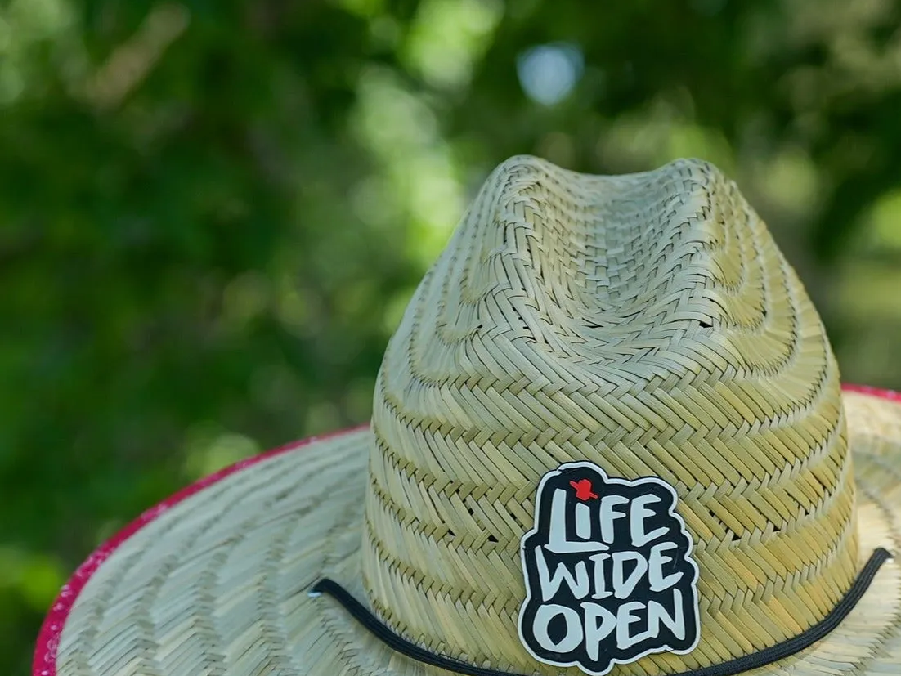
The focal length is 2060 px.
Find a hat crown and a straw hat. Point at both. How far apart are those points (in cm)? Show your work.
Hat crown: at (616, 400), depth: about 68.5 cm
Straw hat: at (620, 631), depth: about 69.5 cm
Offset across the image: about 7.7 cm
Depth offset = 69.5 - 68.5 = 1.0 cm
Distance = sqrt(offset across the image^2 + depth offset^2) = sqrt(7.7^2 + 1.0^2) = 7.8 cm
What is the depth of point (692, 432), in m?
0.689
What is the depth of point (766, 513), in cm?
70.9
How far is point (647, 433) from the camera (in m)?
0.684
